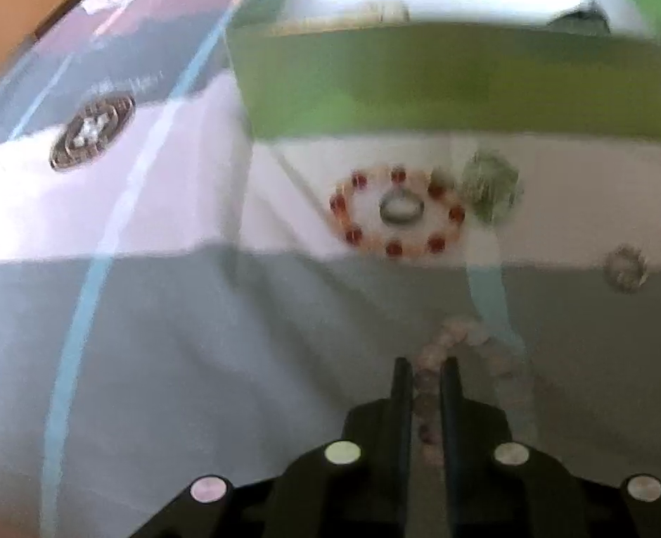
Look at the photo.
Say how much deeper the spot at pixel 58,229 sits than the spot at pixel 230,400.
Answer: 7.4 centimeters
Is the spot at pixel 212,176 further back in the scene than the spot at pixel 459,51?
Answer: yes
Tell me the distance between the spot at pixel 212,176 and the spot at pixel 122,346.
Answer: 10.2 centimeters
The spot at pixel 370,436 from the spot at pixel 259,421, distance?
Answer: 8.5 centimeters
Who is nearer to the camera, the spot at pixel 259,421 or the spot at pixel 122,346?
Answer: the spot at pixel 259,421
Could you check if the spot at pixel 370,436 is closer to the camera than 6.4 centimeters?
Answer: no
